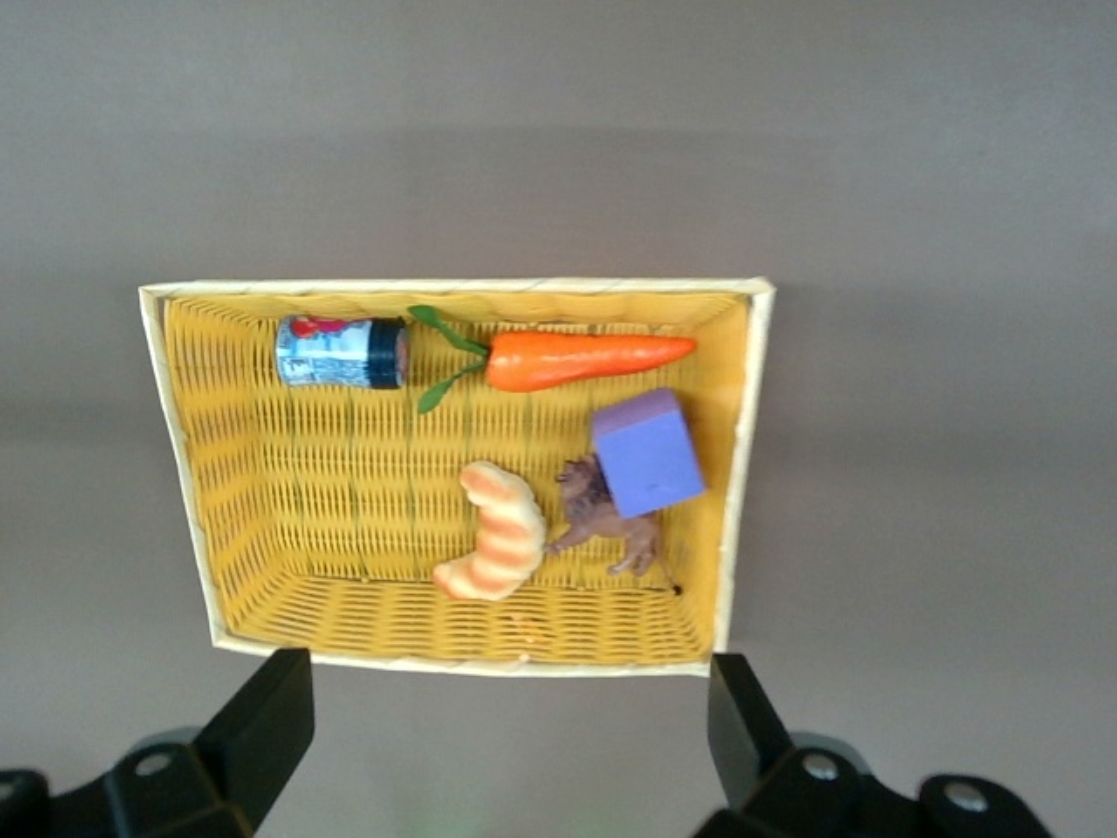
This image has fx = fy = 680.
Operator: Considering the location of the toy carrot seen at (526, 362), what displacement along the camera's left/right, up/down and forward/back would the yellow basket seen at (323, 496) need to reach it?
Robot: Right: 16.4 centimetres; up: 9.9 centimetres; back: 7.7 centimetres.
Operator: Compared with the yellow basket seen at (323, 496), which side is the striped orange croissant toy seen at (507, 557) on in the image, left or right?
Robot: Right.
Operator: Hey, can you tell me if the yellow basket seen at (323, 496) is narrower than 20 centimetres? (Y/N)
Robot: N.
Operator: To put the striped orange croissant toy seen at (507, 557) at the toy carrot seen at (526, 362), which way in the frame must it move? Answer with up or down.
Robot: Up.
